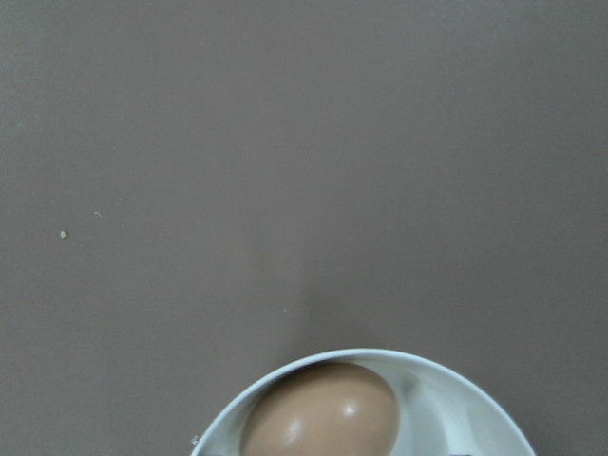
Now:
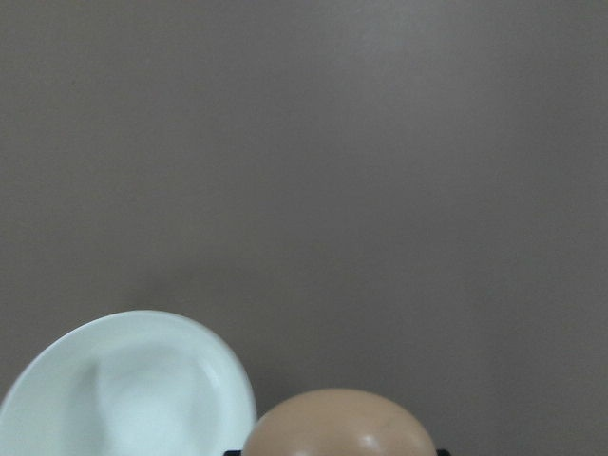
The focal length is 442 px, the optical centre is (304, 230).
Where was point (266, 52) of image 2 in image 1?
out of view
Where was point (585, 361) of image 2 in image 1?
out of view
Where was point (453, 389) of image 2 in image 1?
out of view
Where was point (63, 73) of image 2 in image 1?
out of view
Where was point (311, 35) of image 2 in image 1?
out of view
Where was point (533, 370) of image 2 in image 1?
out of view
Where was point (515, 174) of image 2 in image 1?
out of view
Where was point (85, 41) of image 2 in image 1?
out of view
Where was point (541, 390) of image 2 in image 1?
out of view
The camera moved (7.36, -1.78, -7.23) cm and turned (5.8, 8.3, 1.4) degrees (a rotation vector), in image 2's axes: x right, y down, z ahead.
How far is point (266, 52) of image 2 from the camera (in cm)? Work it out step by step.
Same point in image 1: out of view, so can't triangulate
Depth ≈ 30.5 cm
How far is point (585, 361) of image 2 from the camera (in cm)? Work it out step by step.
Same point in image 1: out of view, so can't triangulate
Depth ≈ 30.3 cm
